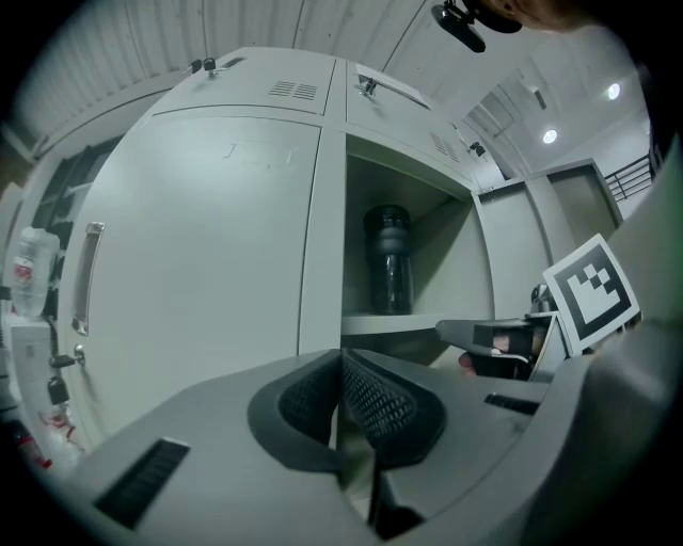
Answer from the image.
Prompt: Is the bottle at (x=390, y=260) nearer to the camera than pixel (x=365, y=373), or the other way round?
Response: pixel (x=365, y=373)

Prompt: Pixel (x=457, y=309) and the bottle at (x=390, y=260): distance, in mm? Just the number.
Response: 176

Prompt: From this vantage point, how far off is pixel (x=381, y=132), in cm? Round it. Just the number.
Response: 19

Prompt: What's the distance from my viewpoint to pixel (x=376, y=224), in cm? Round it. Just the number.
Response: 27

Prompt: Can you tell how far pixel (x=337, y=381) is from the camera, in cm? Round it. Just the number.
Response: 10

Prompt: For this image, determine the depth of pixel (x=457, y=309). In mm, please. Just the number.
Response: 272

